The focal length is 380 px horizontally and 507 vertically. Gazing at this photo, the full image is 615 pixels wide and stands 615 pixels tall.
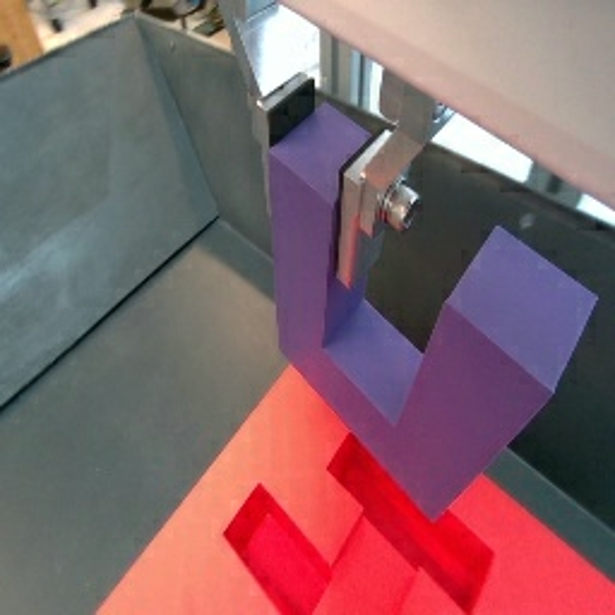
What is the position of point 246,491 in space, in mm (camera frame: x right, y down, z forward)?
(-37, 93, 251)

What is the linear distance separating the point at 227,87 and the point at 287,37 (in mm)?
287

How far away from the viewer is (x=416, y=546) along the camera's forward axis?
0.863 feet

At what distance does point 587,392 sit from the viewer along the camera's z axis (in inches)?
10.09

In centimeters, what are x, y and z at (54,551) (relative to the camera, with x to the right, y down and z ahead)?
(-19.3, 14.3, 29.0)

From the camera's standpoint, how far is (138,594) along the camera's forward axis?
0.224 meters

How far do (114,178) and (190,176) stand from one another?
0.288 ft

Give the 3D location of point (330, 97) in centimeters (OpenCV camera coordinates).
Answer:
(2.7, -14.1, 33.4)

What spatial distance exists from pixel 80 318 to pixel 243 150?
219 millimetres

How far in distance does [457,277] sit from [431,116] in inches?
8.39

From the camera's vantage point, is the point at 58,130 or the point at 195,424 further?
the point at 58,130

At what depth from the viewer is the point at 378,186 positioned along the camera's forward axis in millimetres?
112

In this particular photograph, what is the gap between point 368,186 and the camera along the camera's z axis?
0.114 meters

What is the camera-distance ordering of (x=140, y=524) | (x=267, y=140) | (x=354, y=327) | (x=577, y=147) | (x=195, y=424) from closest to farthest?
(x=577, y=147) < (x=267, y=140) < (x=354, y=327) < (x=140, y=524) < (x=195, y=424)

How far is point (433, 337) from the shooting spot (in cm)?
11.7

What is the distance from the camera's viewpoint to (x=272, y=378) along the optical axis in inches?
14.02

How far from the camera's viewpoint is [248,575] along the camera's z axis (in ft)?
0.739

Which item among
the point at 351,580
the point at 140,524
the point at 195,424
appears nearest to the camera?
the point at 351,580

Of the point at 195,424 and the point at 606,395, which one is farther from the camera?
the point at 195,424

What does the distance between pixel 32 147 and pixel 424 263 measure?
1.322 feet

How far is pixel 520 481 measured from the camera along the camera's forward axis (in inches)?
11.55

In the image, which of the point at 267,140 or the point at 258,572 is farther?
the point at 258,572

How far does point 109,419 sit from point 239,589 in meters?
0.194
